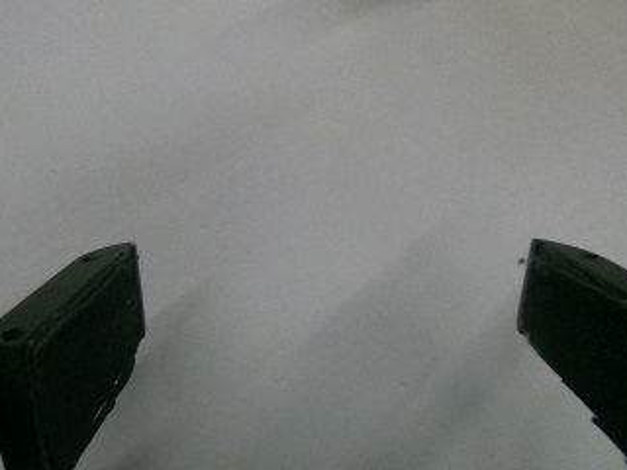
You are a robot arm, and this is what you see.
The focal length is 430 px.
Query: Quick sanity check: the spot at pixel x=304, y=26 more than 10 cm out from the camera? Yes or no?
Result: yes
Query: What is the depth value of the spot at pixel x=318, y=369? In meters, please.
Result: around 0.11 m
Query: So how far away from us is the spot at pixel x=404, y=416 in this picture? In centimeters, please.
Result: around 11 cm
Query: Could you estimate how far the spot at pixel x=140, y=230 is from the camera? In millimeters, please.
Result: around 125 mm
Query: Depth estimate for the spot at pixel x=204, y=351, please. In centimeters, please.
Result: around 11 cm
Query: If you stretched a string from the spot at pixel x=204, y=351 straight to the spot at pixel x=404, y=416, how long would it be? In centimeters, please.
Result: around 5 cm
